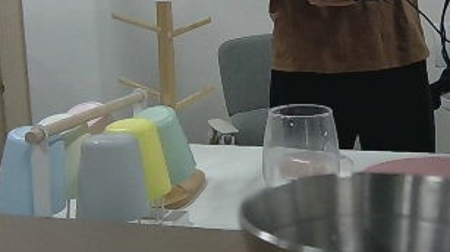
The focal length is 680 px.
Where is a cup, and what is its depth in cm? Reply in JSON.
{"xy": [302, 147], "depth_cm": 63.3}
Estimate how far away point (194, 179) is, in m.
1.077
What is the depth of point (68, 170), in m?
0.762
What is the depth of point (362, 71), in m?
1.546
